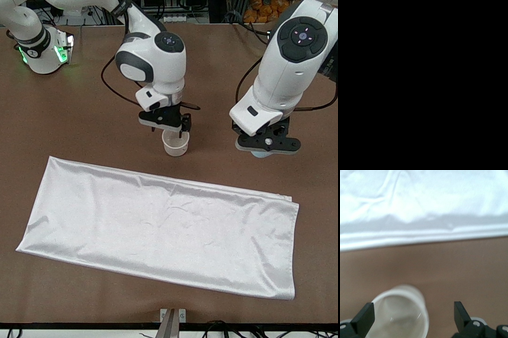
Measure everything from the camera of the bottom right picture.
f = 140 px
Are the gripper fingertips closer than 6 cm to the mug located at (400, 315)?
no
